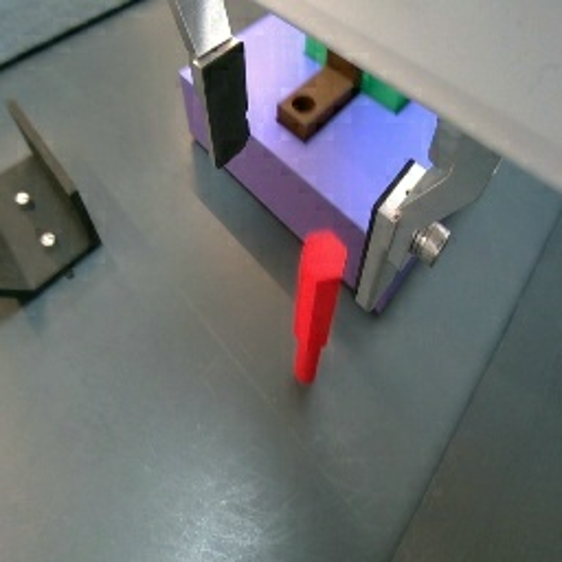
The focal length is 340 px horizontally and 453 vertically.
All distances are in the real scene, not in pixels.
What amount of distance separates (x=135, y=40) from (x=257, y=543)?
449 mm

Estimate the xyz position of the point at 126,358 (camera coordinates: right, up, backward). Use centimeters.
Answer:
(-10.6, -4.2, -24.3)

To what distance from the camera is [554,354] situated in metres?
0.212

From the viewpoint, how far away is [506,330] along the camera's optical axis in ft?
0.801

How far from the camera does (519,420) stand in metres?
0.195

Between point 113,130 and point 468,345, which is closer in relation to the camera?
point 468,345

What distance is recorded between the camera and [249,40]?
0.330 m

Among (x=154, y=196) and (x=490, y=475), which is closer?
(x=490, y=475)

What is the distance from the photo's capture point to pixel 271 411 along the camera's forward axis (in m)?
0.228

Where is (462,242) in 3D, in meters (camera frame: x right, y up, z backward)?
(0.161, 0.025, -0.292)

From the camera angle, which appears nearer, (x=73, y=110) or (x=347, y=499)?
(x=347, y=499)

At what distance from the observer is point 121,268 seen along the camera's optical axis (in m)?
0.277

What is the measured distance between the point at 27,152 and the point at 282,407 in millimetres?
318

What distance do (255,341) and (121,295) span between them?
110mm

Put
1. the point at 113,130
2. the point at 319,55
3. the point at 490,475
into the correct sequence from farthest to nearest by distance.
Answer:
the point at 113,130 → the point at 319,55 → the point at 490,475

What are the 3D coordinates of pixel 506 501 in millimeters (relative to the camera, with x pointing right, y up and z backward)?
(116, -83, -171)

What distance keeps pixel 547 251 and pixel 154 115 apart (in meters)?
0.379

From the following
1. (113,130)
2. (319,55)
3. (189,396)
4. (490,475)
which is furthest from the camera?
(113,130)

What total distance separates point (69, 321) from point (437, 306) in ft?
0.925

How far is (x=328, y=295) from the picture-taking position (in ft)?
0.536

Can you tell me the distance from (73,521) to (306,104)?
270 millimetres

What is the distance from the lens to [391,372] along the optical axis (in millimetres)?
241

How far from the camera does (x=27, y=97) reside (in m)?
0.378
